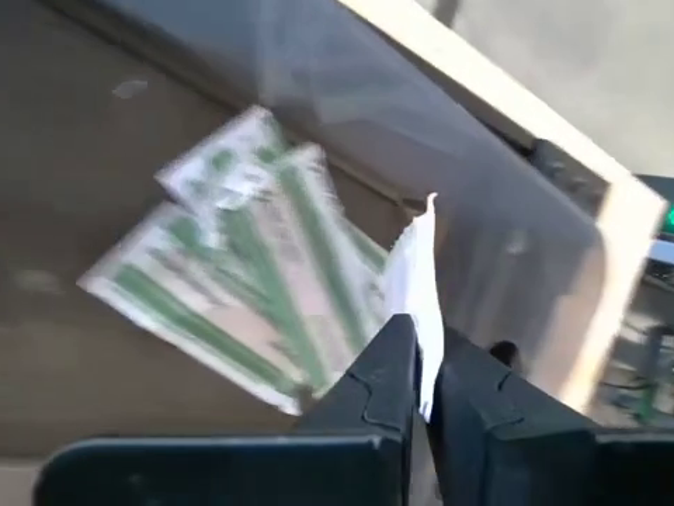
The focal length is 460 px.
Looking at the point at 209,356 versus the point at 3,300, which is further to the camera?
the point at 209,356

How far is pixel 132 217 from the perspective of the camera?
138 mm

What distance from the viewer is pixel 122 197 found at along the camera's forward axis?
5.36 inches

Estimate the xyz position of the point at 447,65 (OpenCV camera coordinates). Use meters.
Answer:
(0.044, -0.074, 0.179)

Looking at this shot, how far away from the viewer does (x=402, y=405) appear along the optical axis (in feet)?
0.21

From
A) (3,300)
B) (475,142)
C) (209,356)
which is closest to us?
(3,300)

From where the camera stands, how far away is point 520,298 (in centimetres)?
21.7

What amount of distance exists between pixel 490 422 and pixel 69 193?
0.12 meters

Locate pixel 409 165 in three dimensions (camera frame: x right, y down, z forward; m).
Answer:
(0.028, -0.033, 0.172)

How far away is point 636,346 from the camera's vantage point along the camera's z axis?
1703 mm

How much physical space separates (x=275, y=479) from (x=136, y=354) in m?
0.13

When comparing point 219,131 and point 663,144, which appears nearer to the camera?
point 219,131

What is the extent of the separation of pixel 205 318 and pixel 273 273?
1.02 inches

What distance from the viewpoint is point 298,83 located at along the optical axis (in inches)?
5.81

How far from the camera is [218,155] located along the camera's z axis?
0.14m

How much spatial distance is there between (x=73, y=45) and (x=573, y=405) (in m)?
0.33

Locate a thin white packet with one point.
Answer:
[419,281]

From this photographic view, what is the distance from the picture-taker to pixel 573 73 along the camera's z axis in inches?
50.32
